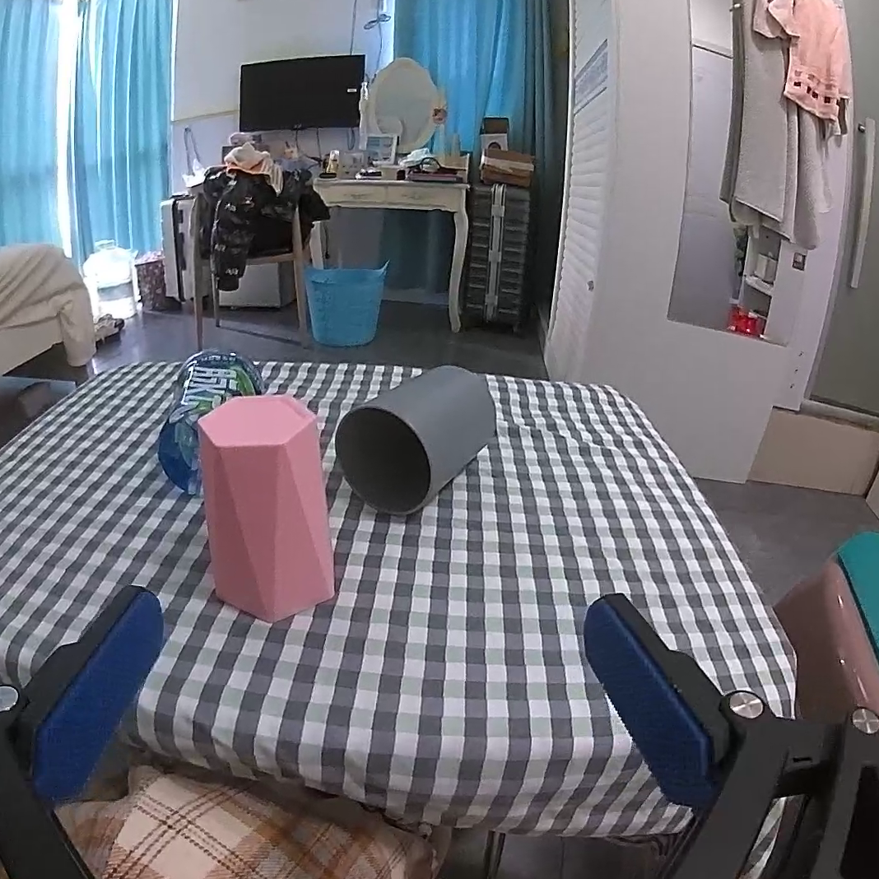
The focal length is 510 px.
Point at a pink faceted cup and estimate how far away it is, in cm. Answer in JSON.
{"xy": [267, 509], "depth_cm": 20.9}
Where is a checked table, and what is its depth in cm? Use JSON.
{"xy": [459, 634], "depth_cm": 23.1}
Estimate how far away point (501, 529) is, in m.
0.302
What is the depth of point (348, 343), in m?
2.112
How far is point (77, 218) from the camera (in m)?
2.980
